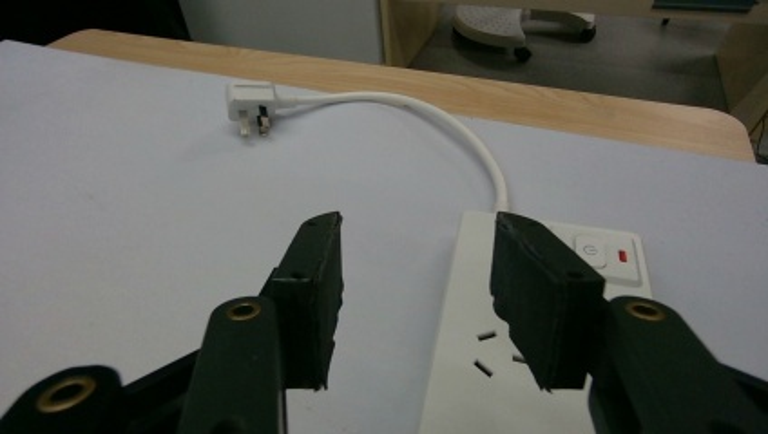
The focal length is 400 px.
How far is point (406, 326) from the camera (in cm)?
19.0
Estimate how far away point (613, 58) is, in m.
1.531
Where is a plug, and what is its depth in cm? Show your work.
Position in the image: (252, 96)
Opposite edges: (229, 109), (274, 109)
Span in the image = 274 − 229 = 45 px
True span ≈ 3.3 cm
Depth = focal length × true span / span in the image = 400 × 3.3 / 45 = 29.3 cm
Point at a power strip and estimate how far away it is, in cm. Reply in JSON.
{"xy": [486, 400], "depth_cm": 14.1}
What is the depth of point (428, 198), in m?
0.248
